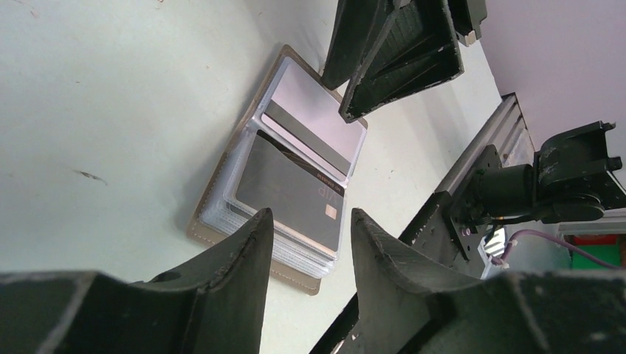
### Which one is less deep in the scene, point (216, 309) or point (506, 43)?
Point (216, 309)

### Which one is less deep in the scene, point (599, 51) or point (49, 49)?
Point (49, 49)

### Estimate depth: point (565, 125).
59.4 centimetres

